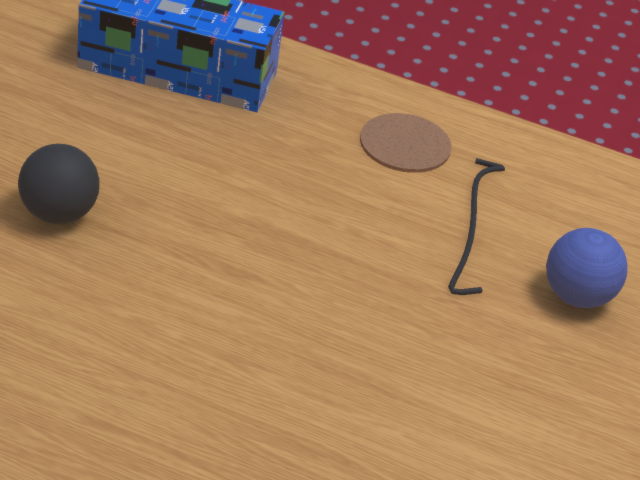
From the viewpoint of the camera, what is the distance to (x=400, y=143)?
140.2cm

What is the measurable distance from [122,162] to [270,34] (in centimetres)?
18.5

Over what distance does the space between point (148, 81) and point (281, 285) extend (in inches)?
11.54

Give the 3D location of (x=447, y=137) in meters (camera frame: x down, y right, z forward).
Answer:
(-0.096, 0.120, 1.418)

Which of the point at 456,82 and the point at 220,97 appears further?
the point at 456,82

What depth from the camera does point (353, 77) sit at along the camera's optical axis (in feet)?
4.861

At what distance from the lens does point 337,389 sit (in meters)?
1.159

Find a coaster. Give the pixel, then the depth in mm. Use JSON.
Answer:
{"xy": [405, 142], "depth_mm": 1404}

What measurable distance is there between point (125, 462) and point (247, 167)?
1.188 feet

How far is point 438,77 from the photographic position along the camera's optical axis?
2.745 meters

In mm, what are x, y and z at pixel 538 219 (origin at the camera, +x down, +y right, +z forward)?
(-18, 195, 1348)

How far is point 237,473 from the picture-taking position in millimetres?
1083

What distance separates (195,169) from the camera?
1341 mm

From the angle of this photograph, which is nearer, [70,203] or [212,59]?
[70,203]

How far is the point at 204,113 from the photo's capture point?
1.406 meters

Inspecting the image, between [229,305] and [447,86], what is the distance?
157.8 cm

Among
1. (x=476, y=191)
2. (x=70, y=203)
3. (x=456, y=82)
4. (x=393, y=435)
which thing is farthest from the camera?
(x=456, y=82)

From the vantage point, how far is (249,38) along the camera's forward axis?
4.530ft
